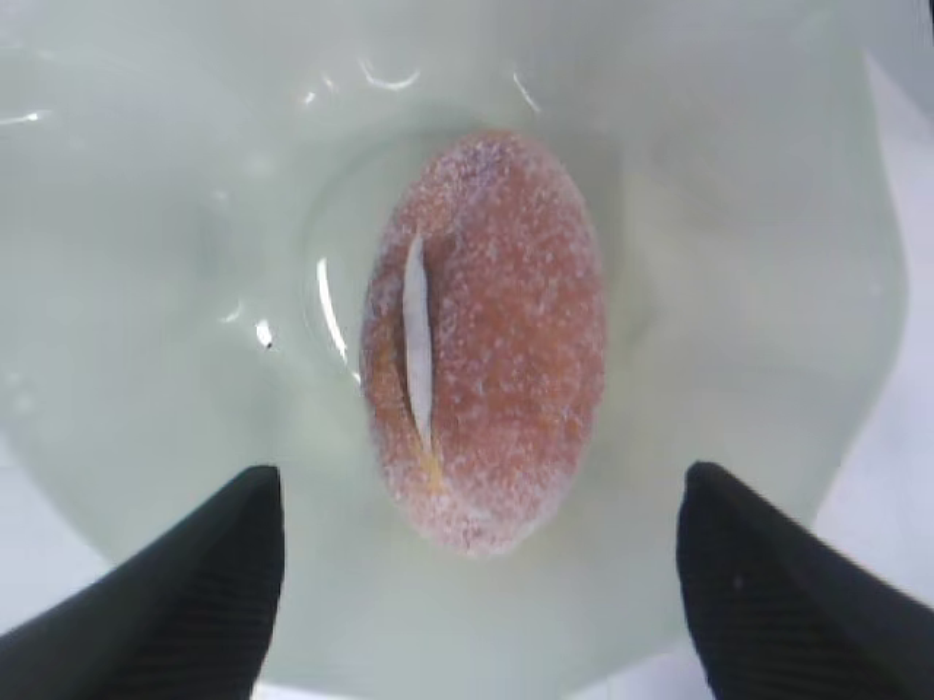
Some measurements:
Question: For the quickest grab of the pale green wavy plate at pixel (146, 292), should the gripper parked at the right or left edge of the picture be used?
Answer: left

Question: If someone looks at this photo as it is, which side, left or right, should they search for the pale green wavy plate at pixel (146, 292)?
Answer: left

